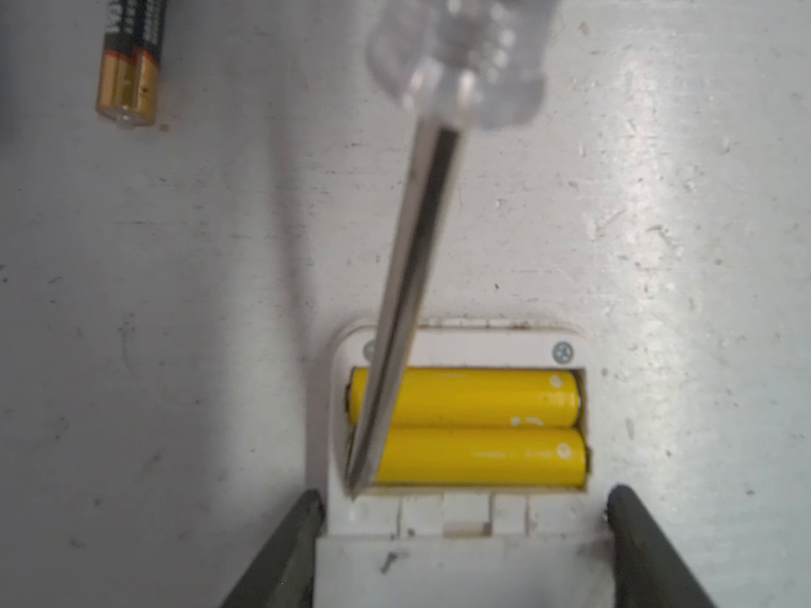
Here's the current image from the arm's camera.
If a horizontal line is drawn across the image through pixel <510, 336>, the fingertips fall below it.
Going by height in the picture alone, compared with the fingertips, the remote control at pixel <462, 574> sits lower.
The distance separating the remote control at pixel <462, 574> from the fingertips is 1.4 cm.
